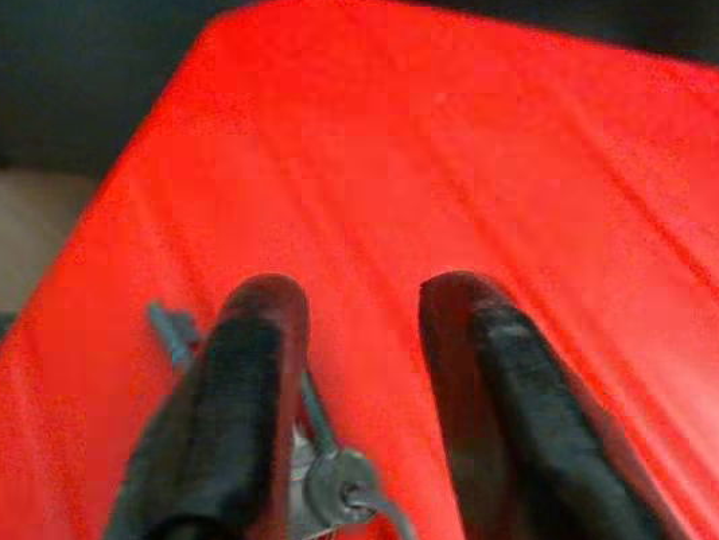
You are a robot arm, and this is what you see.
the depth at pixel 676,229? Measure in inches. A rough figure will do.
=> 6 inches
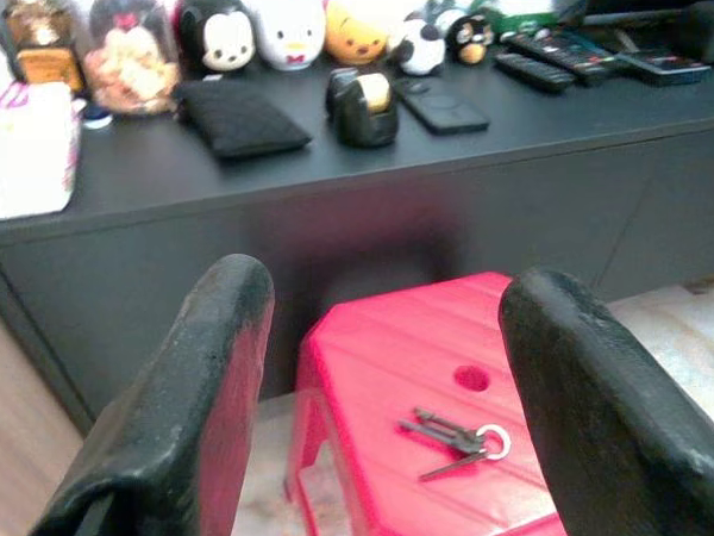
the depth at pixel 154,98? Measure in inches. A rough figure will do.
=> 23 inches
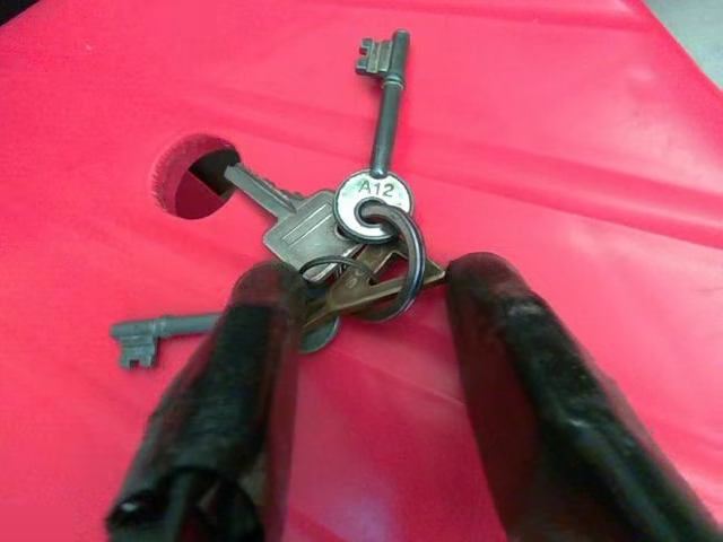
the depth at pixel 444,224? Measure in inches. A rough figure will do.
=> 4 inches
